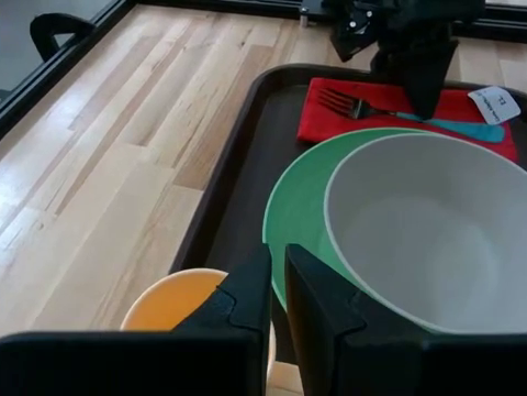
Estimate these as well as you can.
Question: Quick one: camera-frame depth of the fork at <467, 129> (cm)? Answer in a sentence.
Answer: The fork at <467, 129> is at a depth of 39.4 cm.

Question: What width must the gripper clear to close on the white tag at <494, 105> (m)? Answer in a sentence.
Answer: Side to side, the width of the white tag at <494, 105> is about 0.040 m.

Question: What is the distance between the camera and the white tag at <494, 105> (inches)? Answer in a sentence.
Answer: The camera sees the white tag at <494, 105> at a depth of 15.7 in.

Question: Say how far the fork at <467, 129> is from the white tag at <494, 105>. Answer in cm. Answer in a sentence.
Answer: The real-world distance between the fork at <467, 129> and the white tag at <494, 105> is approximately 4.4 cm.

